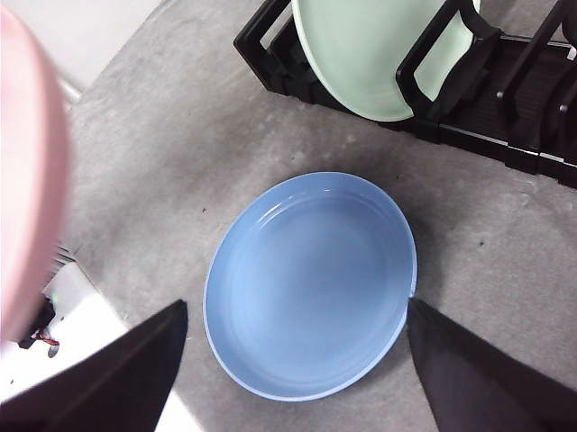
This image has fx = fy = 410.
I need to move sideways to line up with the blue plate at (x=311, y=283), and the move is 1.3 centimeters to the right.
Along the gripper's pointing direction, the blue plate lies ahead of the fingertips by 20.7 centimeters.
